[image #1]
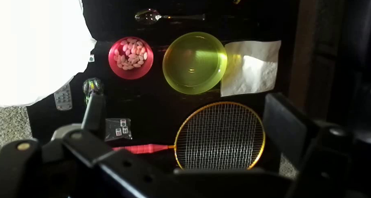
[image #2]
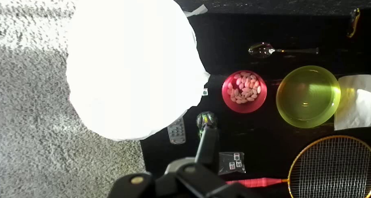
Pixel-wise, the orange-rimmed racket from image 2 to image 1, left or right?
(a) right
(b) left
b
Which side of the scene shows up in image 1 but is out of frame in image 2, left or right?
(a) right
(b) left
a
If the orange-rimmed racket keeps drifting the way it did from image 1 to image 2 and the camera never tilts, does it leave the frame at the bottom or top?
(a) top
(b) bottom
b
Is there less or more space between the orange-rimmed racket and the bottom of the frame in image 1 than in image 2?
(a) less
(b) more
b
